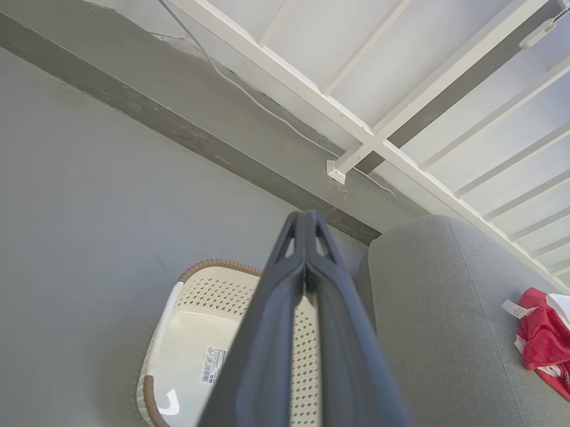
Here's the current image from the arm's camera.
If you stretched a string from point (182, 119) straight to point (94, 218), how long would it be in centimeters? No need to be exact. Answer in a sentence.
I get 28 centimetres.

Of point (141, 289) and point (562, 192), which sits deeper in the scene? Answer in a sentence.
The more distant is point (562, 192).

I'm wondering how far point (141, 289) is from point (561, 204). Report lengths in centimeters. No need to be exact. Answer in a sentence.
My estimate is 138 centimetres.

Estimate how far point (411, 217) lies from point (471, 35) in the physical scene. Report lengths in centimeters. No need to be exact. Tell me briefly.
approx 62 centimetres

Depth to point (411, 217), please. Report lengths in centimeters. No need to be exact. Answer in a sentence.
It's roughly 110 centimetres from the lens.

Need the camera-distance difference: point (471, 35) minus point (182, 119). Report lengths in centimeters. No need to be exact. Tell me briefly.
Around 13 centimetres deeper.

Farther one, point (94, 218) or point (561, 204)? Answer in a sentence.
It would be point (561, 204).

